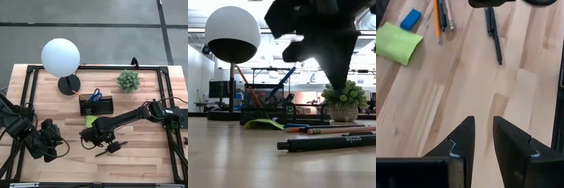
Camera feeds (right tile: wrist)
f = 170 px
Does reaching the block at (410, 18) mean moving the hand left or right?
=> The block at (410, 18)? left.
